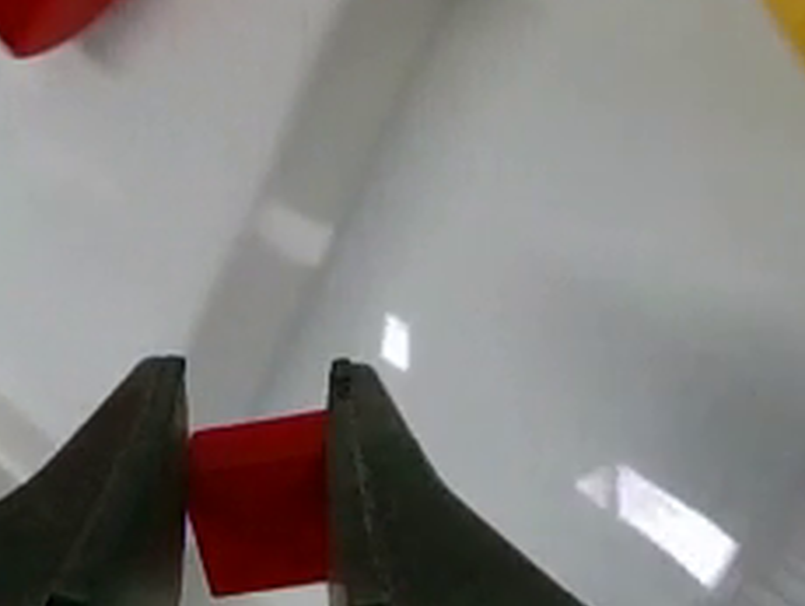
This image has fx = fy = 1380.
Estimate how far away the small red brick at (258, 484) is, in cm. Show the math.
Physical size ≈ 1.8 cm
Edges: (257, 423), (262, 591)
Apparent size = √((262 - 257)² + (591 - 423)²) = 168 px
Distance from the camera = focal length · physical size / apparent size = 1380 · 1.8 / 168 = 14.8 cm
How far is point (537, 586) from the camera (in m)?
0.086
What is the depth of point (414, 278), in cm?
25.7
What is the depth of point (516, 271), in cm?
24.6
